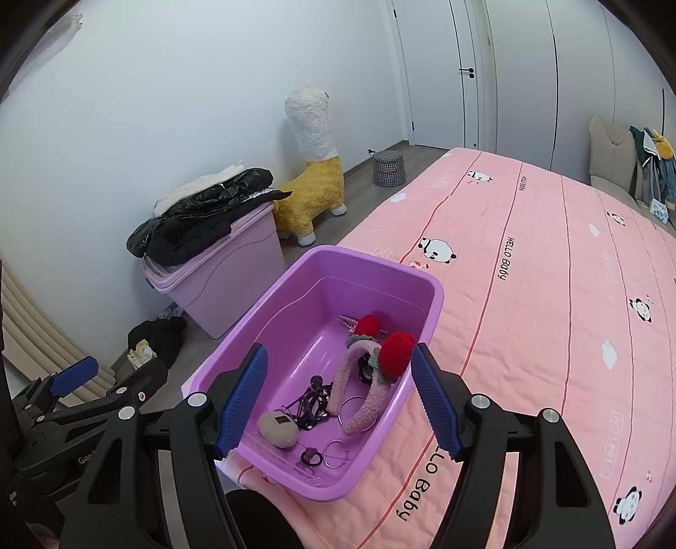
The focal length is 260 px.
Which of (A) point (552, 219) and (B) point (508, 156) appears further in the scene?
(B) point (508, 156)

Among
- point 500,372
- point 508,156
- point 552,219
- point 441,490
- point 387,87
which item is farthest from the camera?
point 387,87

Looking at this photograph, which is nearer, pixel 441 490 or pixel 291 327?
pixel 441 490

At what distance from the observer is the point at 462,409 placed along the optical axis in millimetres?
73

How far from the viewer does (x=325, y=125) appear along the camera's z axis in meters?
1.39

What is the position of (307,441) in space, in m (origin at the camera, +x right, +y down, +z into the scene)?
(-0.057, 0.275, 0.406)

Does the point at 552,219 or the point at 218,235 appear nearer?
the point at 552,219

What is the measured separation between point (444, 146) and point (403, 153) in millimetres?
524

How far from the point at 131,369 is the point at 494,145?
10.446 ft

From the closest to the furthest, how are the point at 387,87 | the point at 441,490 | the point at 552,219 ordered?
the point at 441,490, the point at 552,219, the point at 387,87

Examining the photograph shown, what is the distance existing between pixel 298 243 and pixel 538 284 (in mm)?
1368

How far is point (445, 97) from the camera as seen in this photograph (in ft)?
6.66

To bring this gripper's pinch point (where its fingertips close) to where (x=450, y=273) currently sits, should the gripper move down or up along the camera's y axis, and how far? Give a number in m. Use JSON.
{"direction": "up", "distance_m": 0.077}

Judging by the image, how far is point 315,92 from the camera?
1.23 meters

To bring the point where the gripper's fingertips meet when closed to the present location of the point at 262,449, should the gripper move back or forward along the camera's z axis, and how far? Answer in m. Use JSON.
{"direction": "forward", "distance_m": 0.176}

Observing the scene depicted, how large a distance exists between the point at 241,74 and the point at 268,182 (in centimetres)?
84.0

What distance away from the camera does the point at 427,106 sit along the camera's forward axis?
2242 millimetres

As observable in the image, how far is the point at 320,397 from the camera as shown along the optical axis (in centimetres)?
44.5

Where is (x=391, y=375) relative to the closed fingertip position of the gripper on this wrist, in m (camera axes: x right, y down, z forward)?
(0.069, 0.080, 0.200)

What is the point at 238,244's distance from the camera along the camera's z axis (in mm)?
1099

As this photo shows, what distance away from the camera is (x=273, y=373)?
17.95 inches

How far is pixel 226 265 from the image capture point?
109.2cm

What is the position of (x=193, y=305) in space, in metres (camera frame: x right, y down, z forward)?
(-0.657, 0.076, 1.036)

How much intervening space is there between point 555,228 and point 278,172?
1697mm

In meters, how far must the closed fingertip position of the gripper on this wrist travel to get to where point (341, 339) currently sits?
0.42

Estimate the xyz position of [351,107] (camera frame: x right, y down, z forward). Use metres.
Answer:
(0.112, -1.661, 1.962)

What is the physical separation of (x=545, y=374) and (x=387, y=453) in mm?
362
